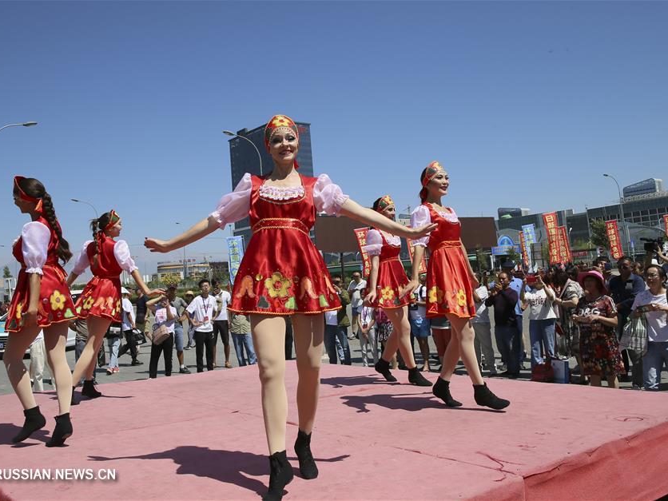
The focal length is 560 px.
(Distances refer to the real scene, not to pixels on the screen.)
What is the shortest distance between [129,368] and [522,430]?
12594 millimetres

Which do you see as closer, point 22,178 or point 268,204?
point 268,204

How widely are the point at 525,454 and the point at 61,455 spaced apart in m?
3.19

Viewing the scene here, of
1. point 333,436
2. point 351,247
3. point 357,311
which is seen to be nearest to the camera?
point 333,436

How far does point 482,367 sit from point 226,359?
5.92 meters

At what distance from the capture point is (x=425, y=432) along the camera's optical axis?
13.7ft

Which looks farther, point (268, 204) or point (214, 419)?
point (214, 419)

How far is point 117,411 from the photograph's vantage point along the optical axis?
5759mm

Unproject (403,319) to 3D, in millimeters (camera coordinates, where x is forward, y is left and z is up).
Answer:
(6548, -801, -797)

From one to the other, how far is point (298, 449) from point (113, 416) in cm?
293

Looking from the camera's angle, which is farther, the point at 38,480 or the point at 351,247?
the point at 351,247

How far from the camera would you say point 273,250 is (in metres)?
3.47

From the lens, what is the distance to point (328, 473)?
329 cm

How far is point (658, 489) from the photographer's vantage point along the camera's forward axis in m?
3.82

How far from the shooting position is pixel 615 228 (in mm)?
32113

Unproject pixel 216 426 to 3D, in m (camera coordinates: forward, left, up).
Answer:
(4.77, 0.99, -1.49)

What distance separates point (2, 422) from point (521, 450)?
485 centimetres

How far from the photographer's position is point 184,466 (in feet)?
11.6

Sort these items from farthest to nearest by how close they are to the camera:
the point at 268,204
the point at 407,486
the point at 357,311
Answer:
the point at 357,311
the point at 268,204
the point at 407,486

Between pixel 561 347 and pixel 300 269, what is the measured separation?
6.68m

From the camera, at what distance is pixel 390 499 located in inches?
110

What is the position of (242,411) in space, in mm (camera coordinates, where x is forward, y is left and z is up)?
(5370, 874, -1534)

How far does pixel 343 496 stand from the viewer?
286cm
